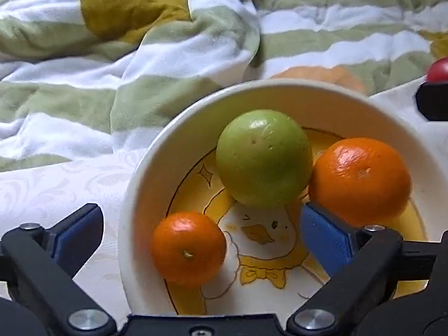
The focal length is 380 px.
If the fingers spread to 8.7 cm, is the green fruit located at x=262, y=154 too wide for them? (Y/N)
N

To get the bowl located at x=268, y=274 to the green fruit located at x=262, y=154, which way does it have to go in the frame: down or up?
up

